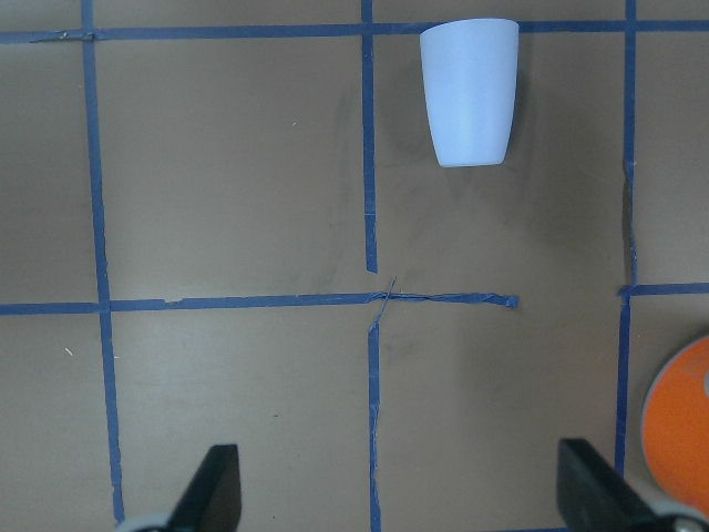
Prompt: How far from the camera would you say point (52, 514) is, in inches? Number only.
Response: 19.3

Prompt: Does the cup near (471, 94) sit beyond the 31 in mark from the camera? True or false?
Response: false

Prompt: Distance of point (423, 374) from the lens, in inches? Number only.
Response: 19.2

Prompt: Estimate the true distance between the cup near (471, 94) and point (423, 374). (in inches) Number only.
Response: 9.9

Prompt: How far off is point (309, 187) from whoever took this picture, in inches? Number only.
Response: 18.3

